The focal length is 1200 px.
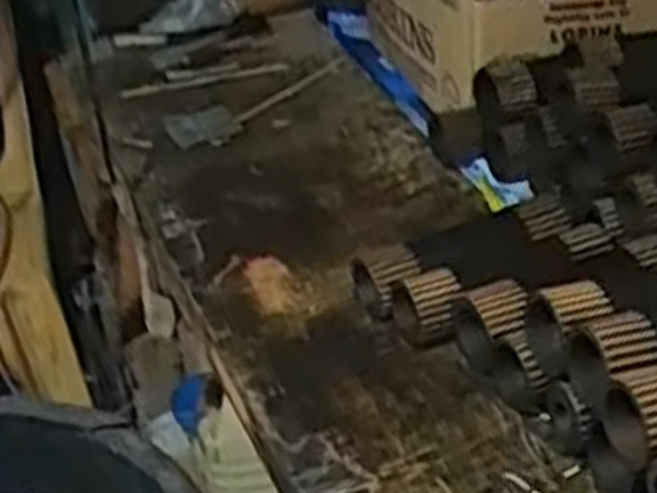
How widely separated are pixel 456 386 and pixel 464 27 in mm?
462

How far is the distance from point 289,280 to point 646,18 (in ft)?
1.541

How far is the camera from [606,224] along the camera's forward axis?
0.949 m

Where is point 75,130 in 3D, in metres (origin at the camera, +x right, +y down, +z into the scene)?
(-0.301, -0.138, 1.517)

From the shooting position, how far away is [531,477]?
2.432ft

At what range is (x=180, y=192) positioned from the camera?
44.59 inches

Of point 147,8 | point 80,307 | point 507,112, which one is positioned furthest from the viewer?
point 80,307

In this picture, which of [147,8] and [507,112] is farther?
[147,8]

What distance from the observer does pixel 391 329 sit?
909 mm

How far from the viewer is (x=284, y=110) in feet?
4.289

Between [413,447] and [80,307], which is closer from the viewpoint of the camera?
[413,447]

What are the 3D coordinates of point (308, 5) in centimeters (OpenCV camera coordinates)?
(-2.2, -30.8, 158.9)

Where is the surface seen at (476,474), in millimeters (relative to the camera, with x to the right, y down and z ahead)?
(93, 144, 748)

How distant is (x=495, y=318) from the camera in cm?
82.2

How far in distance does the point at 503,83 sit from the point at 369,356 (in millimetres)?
341

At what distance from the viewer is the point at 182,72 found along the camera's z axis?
1.410 m

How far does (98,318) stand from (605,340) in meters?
1.069

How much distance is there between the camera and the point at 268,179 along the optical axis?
1.111 metres

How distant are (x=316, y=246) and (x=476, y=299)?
11.00 inches

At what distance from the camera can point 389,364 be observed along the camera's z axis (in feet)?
2.889

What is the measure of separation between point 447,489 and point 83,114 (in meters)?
0.838

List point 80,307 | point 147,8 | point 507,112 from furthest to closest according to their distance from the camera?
point 80,307 > point 147,8 > point 507,112

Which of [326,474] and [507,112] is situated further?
[507,112]
